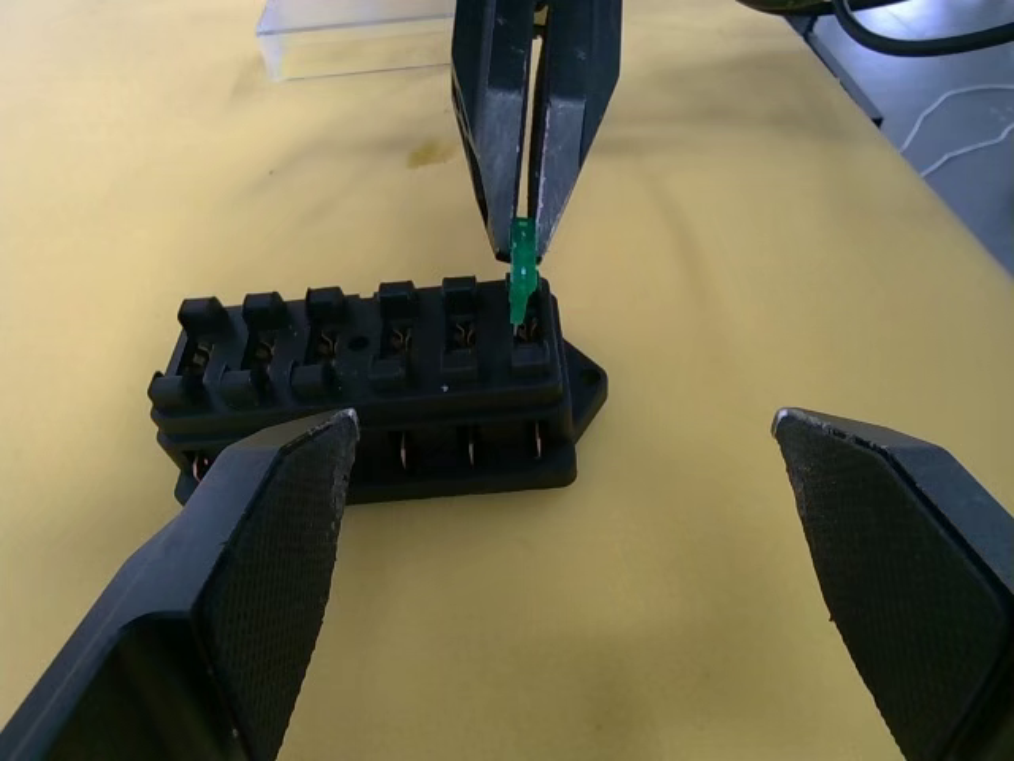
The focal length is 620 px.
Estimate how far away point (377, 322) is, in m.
0.151
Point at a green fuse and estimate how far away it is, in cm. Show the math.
Pixel: (520, 282)
Edge pixels: (523, 217), (523, 322)
Size in pixels = 322 - 217 = 105 px
Actual size ≈ 2.4 cm
Depth = focal length · actual size / size in pixels = 620 · 2.4 / 105 = 14.2 cm
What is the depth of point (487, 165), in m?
0.126
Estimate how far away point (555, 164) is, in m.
0.125
